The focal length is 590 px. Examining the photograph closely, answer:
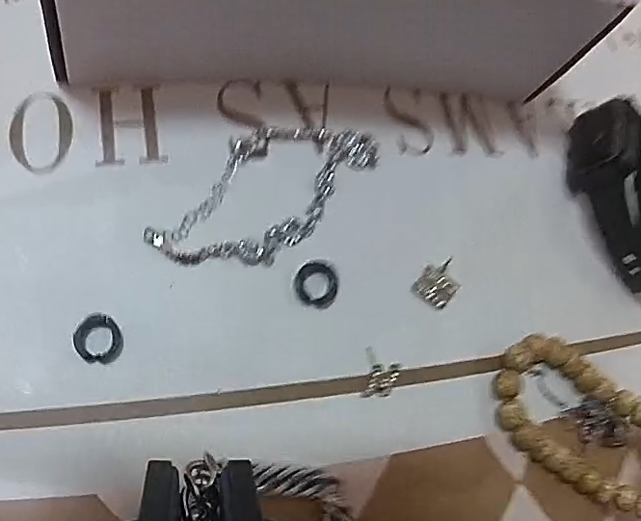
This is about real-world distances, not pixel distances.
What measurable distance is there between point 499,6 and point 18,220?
0.16m

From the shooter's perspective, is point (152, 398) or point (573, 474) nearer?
point (152, 398)

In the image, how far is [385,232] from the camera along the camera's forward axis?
0.627 ft

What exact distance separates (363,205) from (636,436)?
14.2 cm

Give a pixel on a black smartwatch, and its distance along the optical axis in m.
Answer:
(625, 195), 0.202 m

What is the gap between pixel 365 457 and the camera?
0.553ft

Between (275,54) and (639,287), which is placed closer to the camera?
(275,54)

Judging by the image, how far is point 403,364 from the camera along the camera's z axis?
0.592 ft

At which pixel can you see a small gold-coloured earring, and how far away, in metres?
[439, 286], 0.191 metres

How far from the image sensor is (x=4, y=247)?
153mm

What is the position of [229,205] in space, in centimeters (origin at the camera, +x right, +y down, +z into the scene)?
(-2.7, -1.7, 17.8)

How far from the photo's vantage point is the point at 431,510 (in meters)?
0.17

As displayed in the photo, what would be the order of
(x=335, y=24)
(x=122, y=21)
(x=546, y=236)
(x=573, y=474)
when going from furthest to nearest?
(x=546, y=236)
(x=573, y=474)
(x=335, y=24)
(x=122, y=21)

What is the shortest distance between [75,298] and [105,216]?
2.6 cm

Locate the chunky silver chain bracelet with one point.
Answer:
[311,488]

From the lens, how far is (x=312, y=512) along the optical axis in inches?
6.27

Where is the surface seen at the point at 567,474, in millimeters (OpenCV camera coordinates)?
(91, 72, 189)

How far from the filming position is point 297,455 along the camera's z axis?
16.3 centimetres

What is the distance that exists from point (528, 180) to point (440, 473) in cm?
11.3

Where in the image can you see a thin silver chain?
(256, 251)

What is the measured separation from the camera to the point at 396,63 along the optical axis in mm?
194
